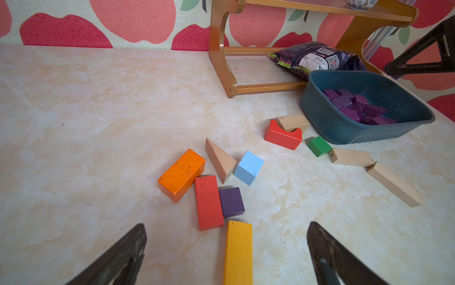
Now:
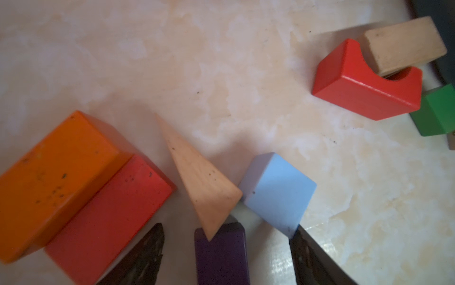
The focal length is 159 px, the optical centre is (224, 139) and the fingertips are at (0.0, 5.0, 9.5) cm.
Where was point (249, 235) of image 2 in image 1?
[241, 190]
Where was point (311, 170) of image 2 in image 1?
[267, 168]
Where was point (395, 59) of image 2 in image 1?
[289, 125]
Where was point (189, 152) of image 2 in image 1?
[218, 148]
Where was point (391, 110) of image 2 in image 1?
[294, 143]
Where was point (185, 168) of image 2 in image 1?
[217, 152]
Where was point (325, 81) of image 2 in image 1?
[267, 133]
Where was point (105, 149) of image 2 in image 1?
[201, 158]
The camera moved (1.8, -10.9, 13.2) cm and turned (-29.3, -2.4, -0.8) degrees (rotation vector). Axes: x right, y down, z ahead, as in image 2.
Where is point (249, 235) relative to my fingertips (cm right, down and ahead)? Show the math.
Match in image 1: (241, 190)
Lens distortion: small
Corrected for the turn = (241, 190) rotated by (29.3, 2.4, 0.8) degrees = (247, 107)
Disparity in y = 107 - 235 = -128 px
Pixels from centre = 107 - 139 = -32 px
Depth = (focal length · move down - pixels from centre · move ahead) / disparity = (159 · (-10.9) - (-32) · 13.2) / (-128) = (-1733.1 - (-422.4)) / (-128) = -1310.7 / (-128) = 10.2 cm
Right of the camera ≈ 1.6 cm
Down from the camera ≈ 5.8 cm
Offset = (right, down, depth) - fingertips = (1.6, 5.8, 10.2) - (0.0, 5.0, 9.5) = (1.6, 0.8, 0.7) cm
Between the fingers? yes
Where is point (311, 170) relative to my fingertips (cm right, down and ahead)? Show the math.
Match in image 1: (267, 168)
Lens distortion: small
Corrected for the turn = (267, 168) rotated by (29.3, 2.4, 0.8) degrees = (276, 85)
Disparity in y = 85 - 170 = -85 px
Pixels from centre = 85 - 139 = -54 px
Depth = (focal length · move down - pixels from centre · move ahead) / disparity = (159 · (-10.9) - (-54) · 13.2) / (-85) = (-1733.1 - (-712.8)) / (-85) = -1020.3 / (-85) = 12.0 cm
Right of the camera = (x - centre x) · depth / focal length = (311 - 224) · 12.0 / 159 = 6.6 cm
Down from the camera = (y - centre y) · depth / focal length = (170 - 139) · 12.0 / 159 = 2.3 cm
Offset = (right, down, depth) - fingertips = (6.6, 2.3, 12.0) - (0.0, 5.0, 9.5) = (6.6, -2.7, 2.5) cm
Between the fingers? no
